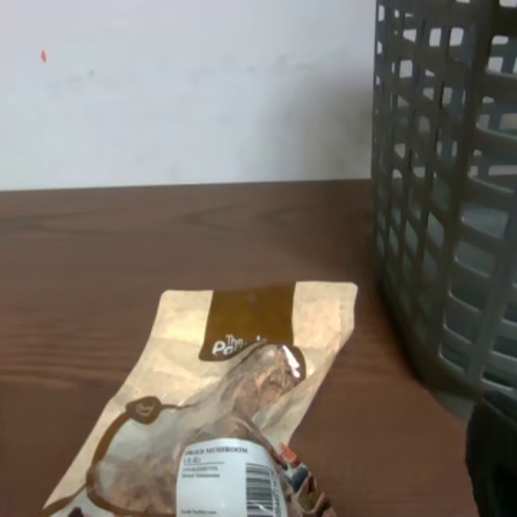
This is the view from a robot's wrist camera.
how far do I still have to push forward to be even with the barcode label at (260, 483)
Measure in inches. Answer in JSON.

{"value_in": 2.8}

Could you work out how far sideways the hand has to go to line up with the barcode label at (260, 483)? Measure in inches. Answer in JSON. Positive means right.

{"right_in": 1.1}

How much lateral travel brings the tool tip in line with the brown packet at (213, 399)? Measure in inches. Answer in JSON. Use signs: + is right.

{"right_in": 0.3}

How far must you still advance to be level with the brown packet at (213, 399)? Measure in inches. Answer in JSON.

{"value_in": 5.8}

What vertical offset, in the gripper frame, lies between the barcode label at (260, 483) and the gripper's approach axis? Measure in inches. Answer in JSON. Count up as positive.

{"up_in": -4.2}

